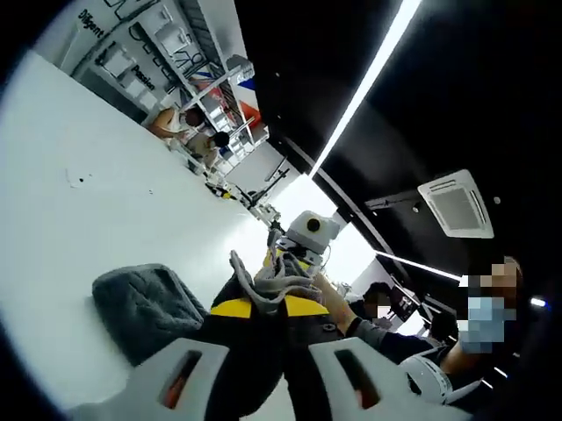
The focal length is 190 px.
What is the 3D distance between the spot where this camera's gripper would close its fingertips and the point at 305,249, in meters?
0.18

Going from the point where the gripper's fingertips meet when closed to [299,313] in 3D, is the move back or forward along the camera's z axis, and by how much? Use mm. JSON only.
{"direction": "back", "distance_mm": 38}

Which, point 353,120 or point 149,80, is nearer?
point 149,80

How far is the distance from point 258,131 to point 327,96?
280.5cm

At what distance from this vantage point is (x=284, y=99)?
3443 mm

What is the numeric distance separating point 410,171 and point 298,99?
2.45 meters

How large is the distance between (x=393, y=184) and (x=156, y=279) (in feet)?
12.22

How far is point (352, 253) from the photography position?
18.006ft

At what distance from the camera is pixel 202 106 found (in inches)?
91.44

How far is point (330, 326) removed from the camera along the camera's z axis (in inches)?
2.88

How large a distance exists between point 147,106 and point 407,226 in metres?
5.13

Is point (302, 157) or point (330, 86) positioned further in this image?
point (302, 157)

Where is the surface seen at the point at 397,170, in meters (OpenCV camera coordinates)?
(2.053, -0.700, 2.605)

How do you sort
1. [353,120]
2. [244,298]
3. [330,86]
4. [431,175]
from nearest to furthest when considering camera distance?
[244,298], [431,175], [330,86], [353,120]

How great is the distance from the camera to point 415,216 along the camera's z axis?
2.94 meters

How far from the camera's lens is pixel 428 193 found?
1725mm

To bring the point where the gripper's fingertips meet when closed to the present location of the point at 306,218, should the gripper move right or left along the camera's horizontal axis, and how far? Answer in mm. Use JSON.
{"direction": "right", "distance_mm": 53}

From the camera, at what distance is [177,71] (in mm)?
1398

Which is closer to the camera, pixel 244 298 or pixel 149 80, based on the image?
pixel 244 298

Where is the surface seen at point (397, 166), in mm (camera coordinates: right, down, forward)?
(2002, -755, 2527)

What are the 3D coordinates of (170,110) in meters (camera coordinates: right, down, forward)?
(-1.131, -1.095, 1.538)

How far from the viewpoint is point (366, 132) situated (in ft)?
8.49

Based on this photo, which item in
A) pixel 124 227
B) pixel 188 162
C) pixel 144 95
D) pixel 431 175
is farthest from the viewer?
pixel 431 175

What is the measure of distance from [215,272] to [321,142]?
13.758ft

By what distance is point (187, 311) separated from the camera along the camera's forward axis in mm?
187

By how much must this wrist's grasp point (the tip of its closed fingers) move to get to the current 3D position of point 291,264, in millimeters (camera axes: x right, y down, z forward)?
(15, -8, 20)

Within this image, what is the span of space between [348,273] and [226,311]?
6.11 meters
